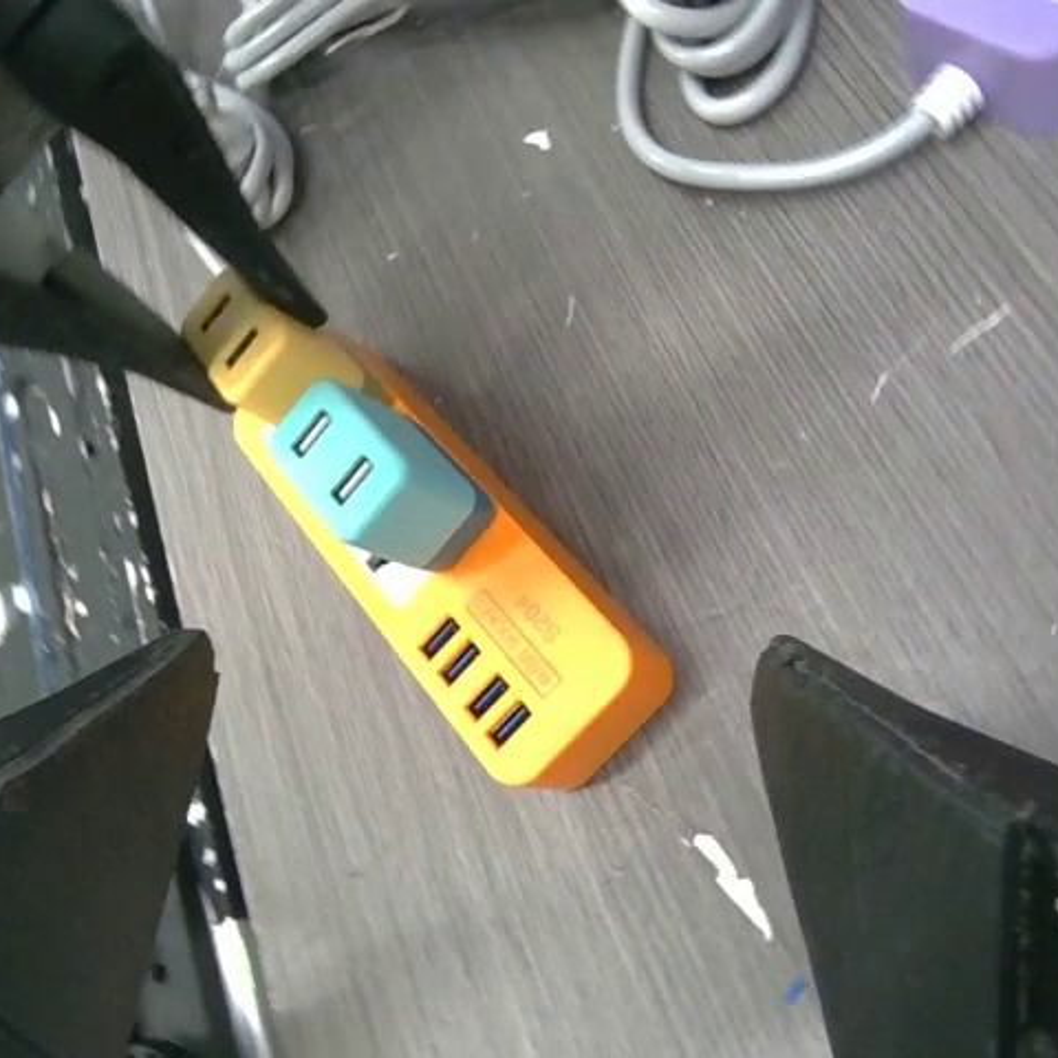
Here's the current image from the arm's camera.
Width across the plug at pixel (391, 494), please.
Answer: It's about 3.2 cm across.
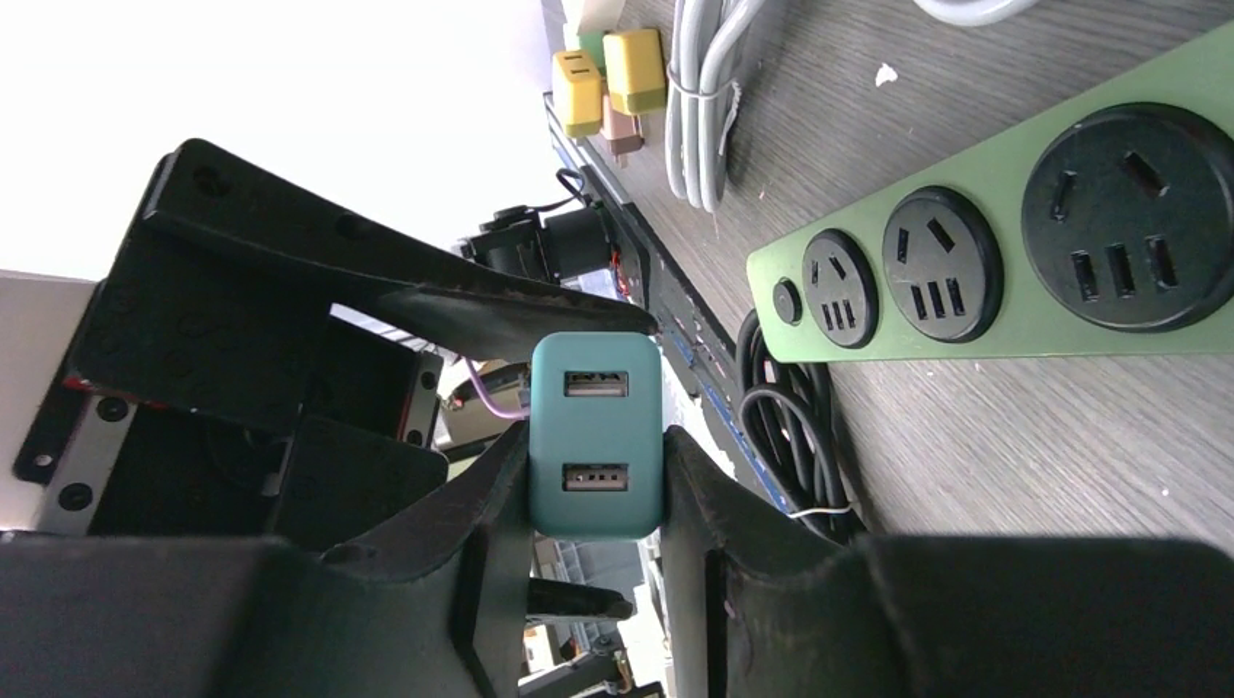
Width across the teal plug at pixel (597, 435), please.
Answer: It's about 2.5 cm across.
